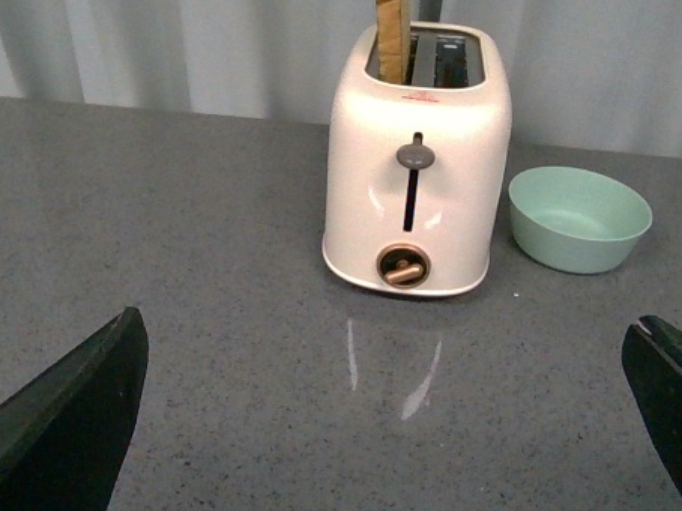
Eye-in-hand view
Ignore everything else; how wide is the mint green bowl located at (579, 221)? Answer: Maybe 0.114 m.
